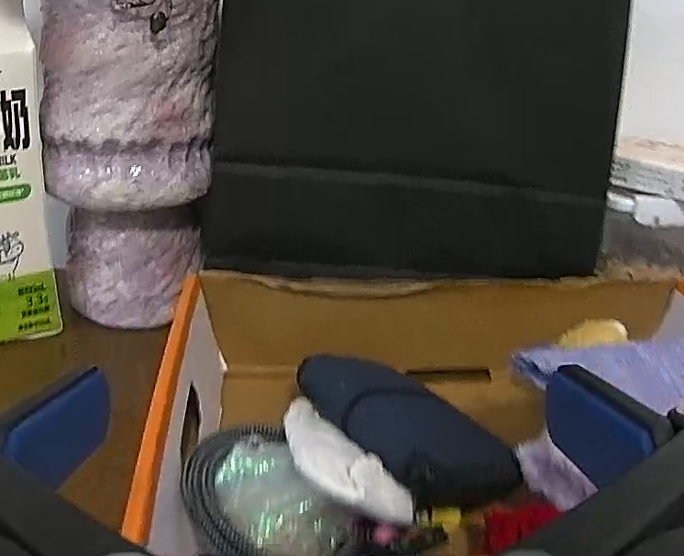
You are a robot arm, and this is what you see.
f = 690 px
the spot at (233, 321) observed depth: 414 mm
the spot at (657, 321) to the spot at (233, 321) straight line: 288 mm
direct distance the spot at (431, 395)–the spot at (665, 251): 218 mm
